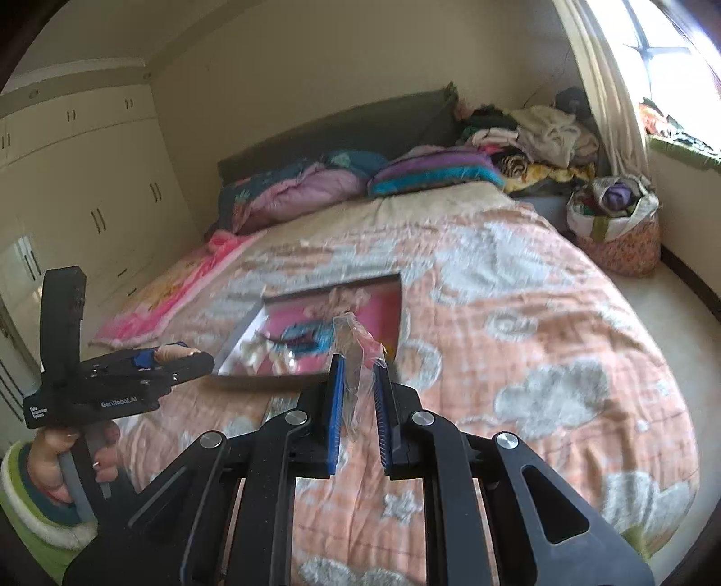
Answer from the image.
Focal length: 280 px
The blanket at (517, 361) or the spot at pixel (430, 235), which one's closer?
blanket at (517, 361)

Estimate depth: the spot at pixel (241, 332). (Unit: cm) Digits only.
48.6

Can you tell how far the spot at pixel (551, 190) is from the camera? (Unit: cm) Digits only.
125.0

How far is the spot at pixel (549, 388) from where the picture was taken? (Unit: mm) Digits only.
237

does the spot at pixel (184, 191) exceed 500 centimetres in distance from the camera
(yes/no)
no

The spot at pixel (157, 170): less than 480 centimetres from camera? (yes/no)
yes

